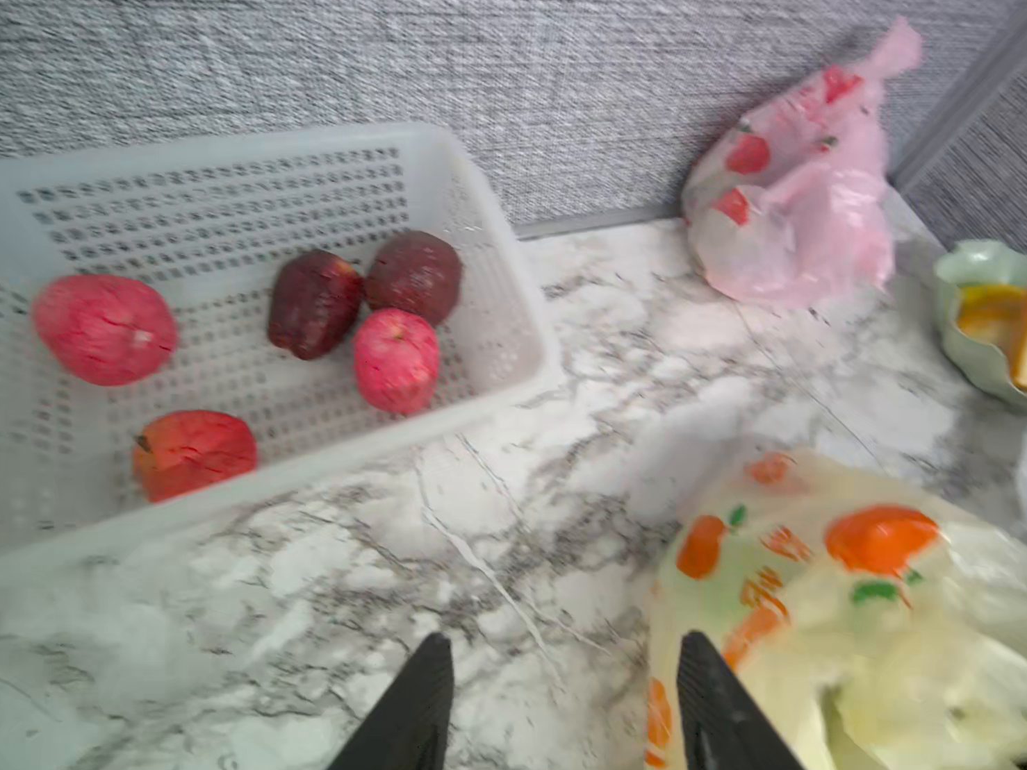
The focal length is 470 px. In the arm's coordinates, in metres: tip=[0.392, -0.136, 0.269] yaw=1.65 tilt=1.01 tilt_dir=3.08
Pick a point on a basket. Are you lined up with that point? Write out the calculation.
Basket: pixel (222, 150)
Going straight down, the gripper lands at: (478, 672)
Gap right in the image ≈ -0.216 m
Gap up in the image ≈ 0.309 m
Image right, in the arm's axes = (cos(yaw), sin(yaw)) = (cos(1.65), sin(1.65)) = (-0.079, 0.997)
Image up, in the arm's axes = (-sin(yaw), cos(yaw)) = (-0.997, -0.079)
Move = gap right × image right + gap up × image up = -0.216 × (-0.079, 0.997) + 0.309 × (-0.997, -0.079) = (-0.291, -0.240) m
Goal = tip + move = (0.392, -0.136) + (-0.291, -0.240) = (0.101, -0.376) m
Distance to move = √((-0.291)² + (-0.240)²) = 0.377 m
Lined up (within 0.02 m)? 0.377 ≥ 0.02, so no
